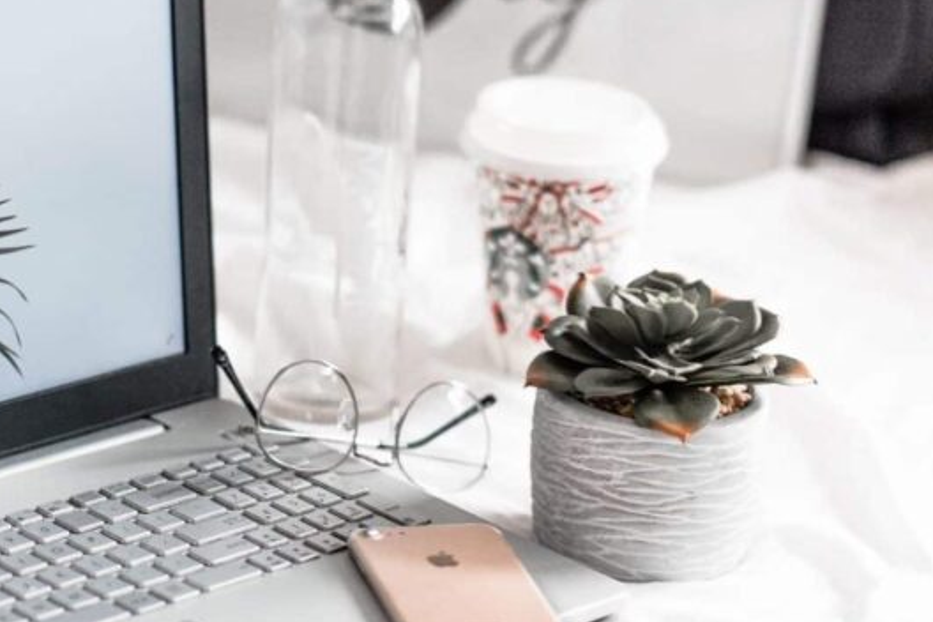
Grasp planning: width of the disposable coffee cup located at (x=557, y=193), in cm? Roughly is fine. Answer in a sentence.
A grasp on the disposable coffee cup located at (x=557, y=193) requires a jaw opening of about 8 cm.
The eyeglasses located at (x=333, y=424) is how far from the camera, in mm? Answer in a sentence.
From where the picture was taken, the eyeglasses located at (x=333, y=424) is about 1253 mm away.
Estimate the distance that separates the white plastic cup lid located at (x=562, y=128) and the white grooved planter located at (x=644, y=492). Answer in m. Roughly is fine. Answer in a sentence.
Measured in 3D, the distance from the white plastic cup lid located at (x=562, y=128) to the white grooved planter located at (x=644, y=492) is 0.25 m.
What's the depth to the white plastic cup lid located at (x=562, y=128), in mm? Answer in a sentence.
Looking through the camera, the white plastic cup lid located at (x=562, y=128) is about 1331 mm away.
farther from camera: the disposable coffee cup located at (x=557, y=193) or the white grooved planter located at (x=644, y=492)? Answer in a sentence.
Seen from the camera, of the disposable coffee cup located at (x=557, y=193) and the white grooved planter located at (x=644, y=492) the further one is the disposable coffee cup.
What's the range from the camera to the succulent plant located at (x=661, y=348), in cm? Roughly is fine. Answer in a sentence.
The estimated depth of the succulent plant located at (x=661, y=348) from the camera is 114 cm.
